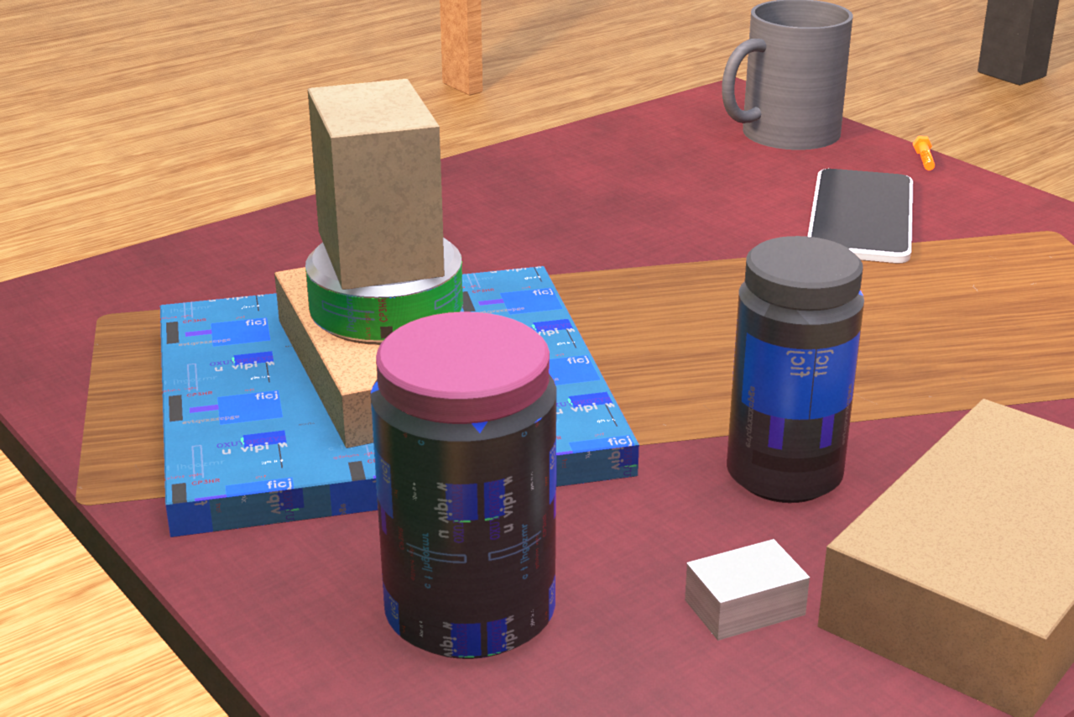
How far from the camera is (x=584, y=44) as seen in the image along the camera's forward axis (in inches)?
137.96

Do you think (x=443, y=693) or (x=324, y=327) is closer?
(x=443, y=693)

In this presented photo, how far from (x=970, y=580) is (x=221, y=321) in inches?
18.42

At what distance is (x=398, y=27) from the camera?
142.68 inches

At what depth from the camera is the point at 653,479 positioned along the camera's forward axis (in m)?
0.794

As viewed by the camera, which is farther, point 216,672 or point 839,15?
point 839,15

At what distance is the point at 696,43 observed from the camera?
3.514 metres

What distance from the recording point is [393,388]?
61.3 centimetres

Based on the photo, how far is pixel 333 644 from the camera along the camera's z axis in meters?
0.679

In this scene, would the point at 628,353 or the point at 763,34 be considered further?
the point at 763,34

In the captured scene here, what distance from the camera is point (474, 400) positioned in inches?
23.71

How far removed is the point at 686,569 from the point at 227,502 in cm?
22.8

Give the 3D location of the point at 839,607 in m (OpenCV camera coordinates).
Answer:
(0.135, 0.111, 0.675)

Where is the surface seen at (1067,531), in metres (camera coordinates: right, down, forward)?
(0.236, 0.077, 0.674)

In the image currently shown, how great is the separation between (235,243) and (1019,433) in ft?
1.814

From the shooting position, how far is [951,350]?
91.4 cm

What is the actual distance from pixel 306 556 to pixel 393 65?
9.022 ft
